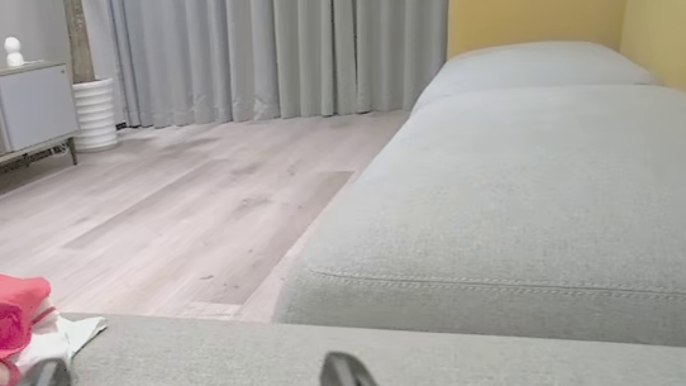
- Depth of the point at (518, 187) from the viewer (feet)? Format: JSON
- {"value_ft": 2.5}
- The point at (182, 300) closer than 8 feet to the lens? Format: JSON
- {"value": true}
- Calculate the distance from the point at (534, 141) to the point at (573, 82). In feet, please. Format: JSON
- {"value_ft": 2.6}
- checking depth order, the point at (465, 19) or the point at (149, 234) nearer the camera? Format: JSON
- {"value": "point at (149, 234)"}
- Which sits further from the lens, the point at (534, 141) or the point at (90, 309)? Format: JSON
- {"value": "point at (90, 309)"}
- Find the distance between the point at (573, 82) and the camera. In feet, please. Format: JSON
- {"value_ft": 5.5}
